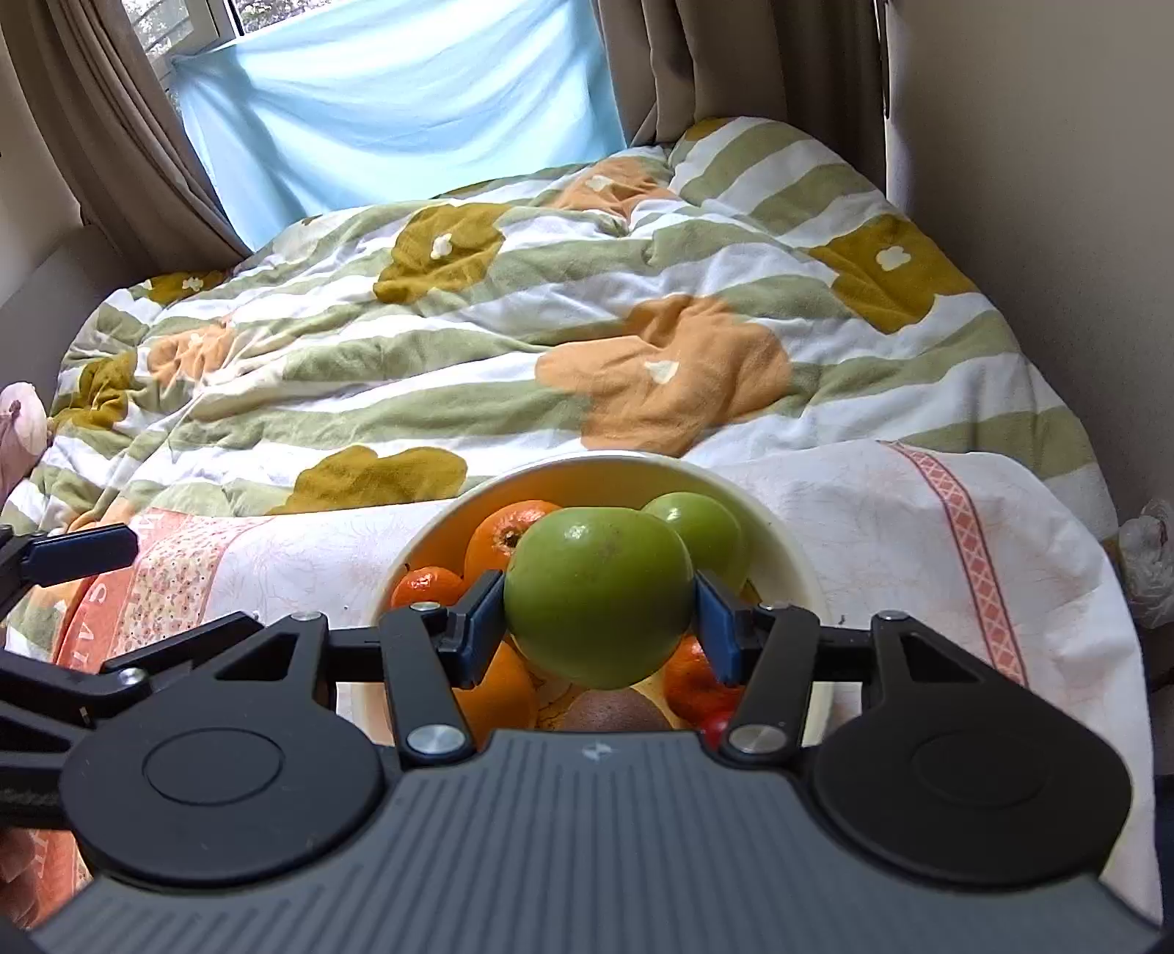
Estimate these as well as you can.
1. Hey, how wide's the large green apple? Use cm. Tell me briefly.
The large green apple has a width of 4.4 cm.
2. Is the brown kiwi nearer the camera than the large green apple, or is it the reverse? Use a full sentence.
Between the brown kiwi and the large green apple, the lens is nearest to the large green apple.
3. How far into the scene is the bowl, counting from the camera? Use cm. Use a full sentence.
In camera coordinates, the bowl has a depth of 21.7 cm.
